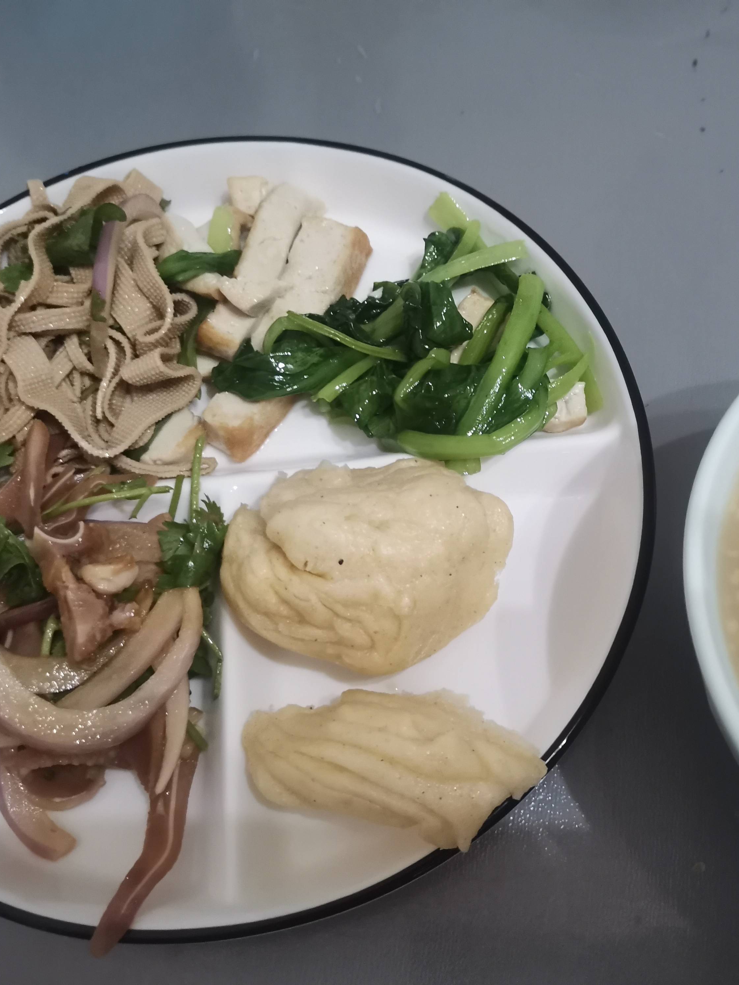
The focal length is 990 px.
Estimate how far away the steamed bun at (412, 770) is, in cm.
24.5
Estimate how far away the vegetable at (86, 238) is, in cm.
30.1
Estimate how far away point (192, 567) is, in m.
0.26
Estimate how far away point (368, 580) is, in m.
0.25
